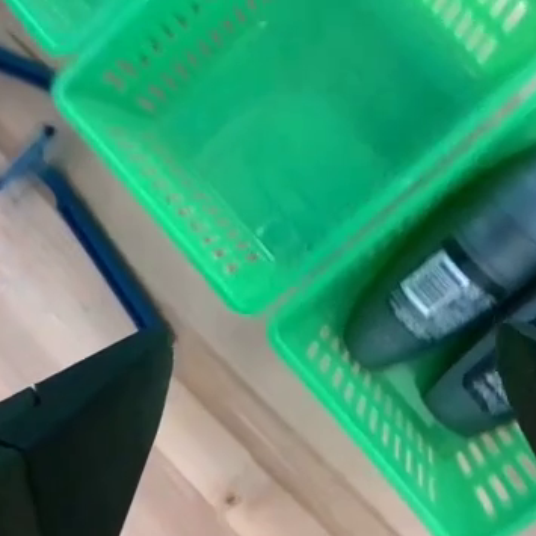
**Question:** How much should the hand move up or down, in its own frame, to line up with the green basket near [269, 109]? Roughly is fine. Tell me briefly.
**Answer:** You'd move 45 mm up.

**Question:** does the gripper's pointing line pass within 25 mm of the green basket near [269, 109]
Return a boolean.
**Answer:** False

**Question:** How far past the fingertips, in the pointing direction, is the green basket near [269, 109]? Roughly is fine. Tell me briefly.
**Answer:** Around 137 mm forward.

